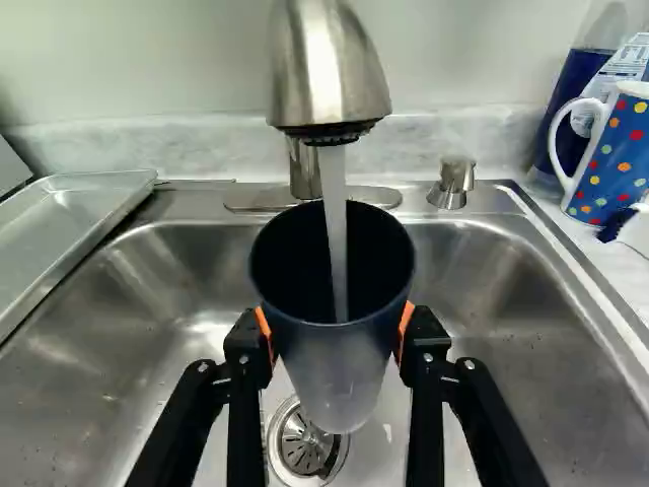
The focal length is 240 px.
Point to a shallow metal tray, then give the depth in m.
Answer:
(75, 218), 0.361 m

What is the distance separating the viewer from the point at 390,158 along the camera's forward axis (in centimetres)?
38.8

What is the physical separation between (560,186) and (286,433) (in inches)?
20.57

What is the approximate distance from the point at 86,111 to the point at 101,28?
0.137 m

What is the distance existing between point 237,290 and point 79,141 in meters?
0.359

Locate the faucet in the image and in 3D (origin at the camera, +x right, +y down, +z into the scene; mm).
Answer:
(327, 70), at (-2, -66, 86)

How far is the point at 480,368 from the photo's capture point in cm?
11.5

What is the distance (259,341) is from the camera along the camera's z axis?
123mm

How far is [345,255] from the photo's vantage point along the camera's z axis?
0.133 m

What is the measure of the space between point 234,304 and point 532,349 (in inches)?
17.05

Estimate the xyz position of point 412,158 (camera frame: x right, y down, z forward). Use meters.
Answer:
(0.126, -0.152, 0.386)

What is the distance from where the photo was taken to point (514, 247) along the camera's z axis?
0.948 ft

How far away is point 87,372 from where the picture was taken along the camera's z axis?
286 mm

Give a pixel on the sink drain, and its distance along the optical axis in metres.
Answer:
[304, 443], 0.332 metres

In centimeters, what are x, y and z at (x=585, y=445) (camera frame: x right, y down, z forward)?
(22.0, 16.7, 19.9)

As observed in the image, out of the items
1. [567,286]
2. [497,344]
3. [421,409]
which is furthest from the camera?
[497,344]

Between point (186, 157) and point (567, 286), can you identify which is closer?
point (567, 286)

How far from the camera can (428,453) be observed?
0.084 meters

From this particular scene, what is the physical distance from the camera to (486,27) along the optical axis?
0.298m

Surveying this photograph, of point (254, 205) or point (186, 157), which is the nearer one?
point (254, 205)

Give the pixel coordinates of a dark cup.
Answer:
(332, 380)
